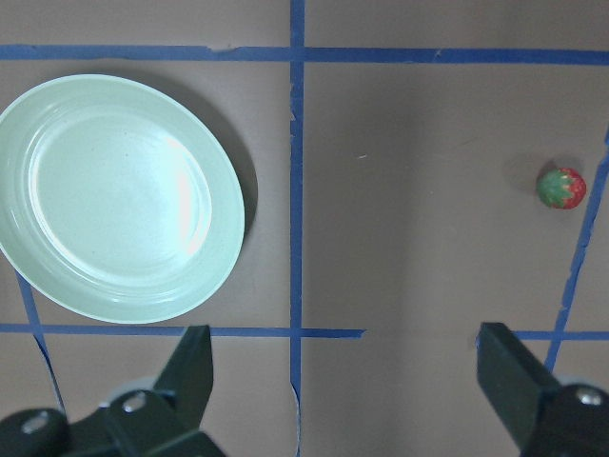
> Determine whether the spot at pixel column 197, row 419 or the spot at pixel column 141, row 432 is closer to the camera.
A) the spot at pixel column 197, row 419
B) the spot at pixel column 141, row 432
B
> I'd like to know which is nearer the camera: the spot at pixel column 168, row 402 or the spot at pixel column 245, row 415.
A) the spot at pixel column 245, row 415
B) the spot at pixel column 168, row 402
B
> Estimate the camera's range to the spot at pixel column 509, row 303.
A) 82.3cm
B) 38.9cm
B
> What's the distance to the spot at pixel column 568, row 282 from the camera position?
A) 17.8cm
B) 38.1cm
B
> What's the camera's distance to the spot at pixel column 485, row 43?
A) 14.5cm
B) 30.9cm
B
> What distance separates the spot at pixel column 168, row 402 from the spot at pixel column 509, row 303?
A) 16.7cm
B) 35.1cm
B
> I'm wondering how far the spot at pixel column 245, row 415 is from the spot at pixel column 485, row 43.
A) 174.4cm
B) 105.8cm
C) 64.2cm
D) 38.9cm
D
> Please compute the straight-line distance between the spot at pixel column 197, row 419 and the spot at pixel column 568, row 282.
A) 77.8cm
B) 36.0cm
C) 16.7cm
D) 7.7cm
B
